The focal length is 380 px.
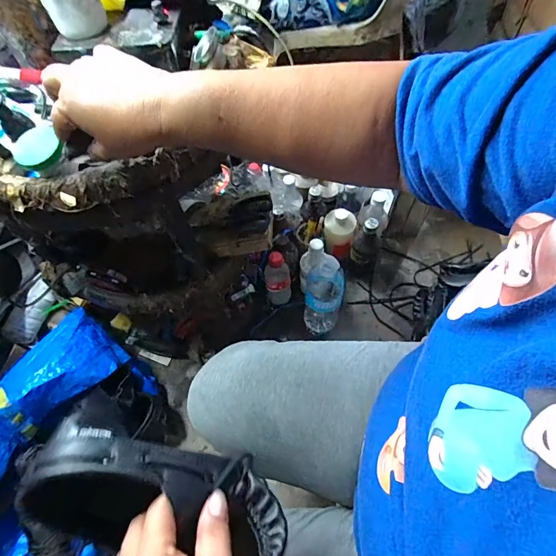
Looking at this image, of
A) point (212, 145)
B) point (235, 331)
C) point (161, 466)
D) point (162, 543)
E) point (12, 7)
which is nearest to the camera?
point (162, 543)

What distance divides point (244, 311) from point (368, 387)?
516mm

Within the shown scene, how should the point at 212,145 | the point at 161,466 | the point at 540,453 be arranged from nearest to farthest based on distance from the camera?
the point at 540,453 → the point at 161,466 → the point at 212,145

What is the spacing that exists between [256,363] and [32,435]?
0.491m

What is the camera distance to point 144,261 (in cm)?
68.6

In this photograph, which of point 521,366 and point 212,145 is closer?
point 521,366

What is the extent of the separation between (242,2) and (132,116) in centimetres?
64.7

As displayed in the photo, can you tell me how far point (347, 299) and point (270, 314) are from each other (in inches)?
7.73

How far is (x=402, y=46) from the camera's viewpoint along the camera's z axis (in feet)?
2.958

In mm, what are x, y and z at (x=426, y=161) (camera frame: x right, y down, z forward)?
(100, -79, 257)

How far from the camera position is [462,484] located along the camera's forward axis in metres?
0.192

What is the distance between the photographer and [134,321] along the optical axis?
0.836 meters

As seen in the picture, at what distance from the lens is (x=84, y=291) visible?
0.647 meters

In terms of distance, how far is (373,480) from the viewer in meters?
0.280

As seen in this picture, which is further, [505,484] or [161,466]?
[161,466]

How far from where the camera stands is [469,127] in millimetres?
225

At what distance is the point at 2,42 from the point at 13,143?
0.640 ft

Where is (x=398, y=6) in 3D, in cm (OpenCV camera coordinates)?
(26.0, -58.6, 82.1)

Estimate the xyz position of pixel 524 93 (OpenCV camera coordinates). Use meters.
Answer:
(0.126, -0.095, 0.195)

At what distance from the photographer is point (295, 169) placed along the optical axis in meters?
0.331

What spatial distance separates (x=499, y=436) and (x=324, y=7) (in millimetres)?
860

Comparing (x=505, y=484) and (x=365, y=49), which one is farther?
(x=365, y=49)

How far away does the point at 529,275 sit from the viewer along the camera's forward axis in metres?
0.184
